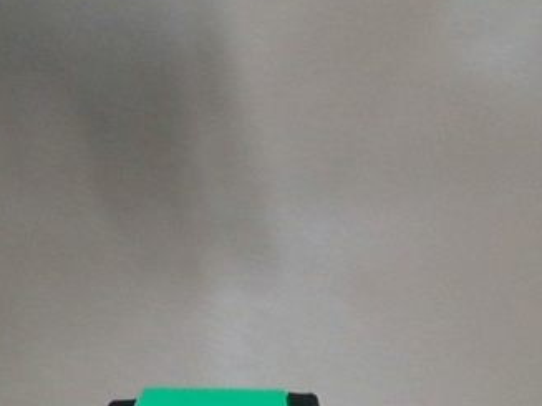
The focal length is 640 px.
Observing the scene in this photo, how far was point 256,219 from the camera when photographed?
0.34 m

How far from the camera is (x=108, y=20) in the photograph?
32.5 cm

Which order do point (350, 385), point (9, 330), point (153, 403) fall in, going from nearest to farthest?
1. point (153, 403)
2. point (9, 330)
3. point (350, 385)

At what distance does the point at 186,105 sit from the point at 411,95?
0.12 metres

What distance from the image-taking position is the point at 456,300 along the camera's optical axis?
13.76 inches

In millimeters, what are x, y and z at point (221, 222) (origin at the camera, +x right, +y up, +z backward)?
(-26, -10, -333)

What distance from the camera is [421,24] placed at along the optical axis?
0.35 meters

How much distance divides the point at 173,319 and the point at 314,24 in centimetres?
17.1

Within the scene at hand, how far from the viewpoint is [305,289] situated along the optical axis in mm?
339

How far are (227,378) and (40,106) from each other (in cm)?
16.9

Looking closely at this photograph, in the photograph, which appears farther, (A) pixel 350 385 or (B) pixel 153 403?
(A) pixel 350 385

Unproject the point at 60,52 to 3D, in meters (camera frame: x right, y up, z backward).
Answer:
(-0.107, 0.077, -0.322)

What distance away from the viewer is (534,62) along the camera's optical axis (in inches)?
13.92

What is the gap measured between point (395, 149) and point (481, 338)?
0.11 meters

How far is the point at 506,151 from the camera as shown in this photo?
0.35 meters

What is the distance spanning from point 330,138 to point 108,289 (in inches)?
5.48

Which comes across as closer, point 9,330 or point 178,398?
point 178,398

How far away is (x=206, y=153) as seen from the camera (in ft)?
1.09

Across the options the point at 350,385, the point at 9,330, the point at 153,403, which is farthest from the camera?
the point at 350,385

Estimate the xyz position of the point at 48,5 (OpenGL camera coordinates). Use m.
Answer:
(-0.113, 0.100, -0.321)

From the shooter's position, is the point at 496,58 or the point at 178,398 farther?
the point at 496,58

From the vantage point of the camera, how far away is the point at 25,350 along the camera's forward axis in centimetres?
32.1

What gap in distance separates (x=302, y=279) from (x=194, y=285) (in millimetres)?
56
